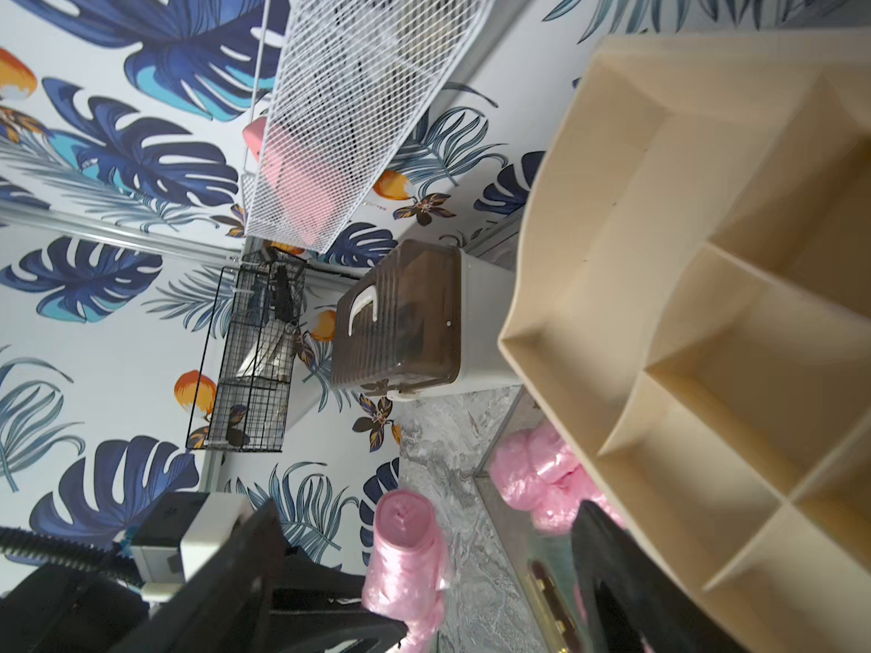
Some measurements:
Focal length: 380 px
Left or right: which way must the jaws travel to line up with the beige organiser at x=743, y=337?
Right
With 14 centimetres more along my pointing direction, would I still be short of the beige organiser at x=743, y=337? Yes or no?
No
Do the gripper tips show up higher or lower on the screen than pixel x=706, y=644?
Higher
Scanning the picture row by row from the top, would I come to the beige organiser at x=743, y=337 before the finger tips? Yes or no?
Yes
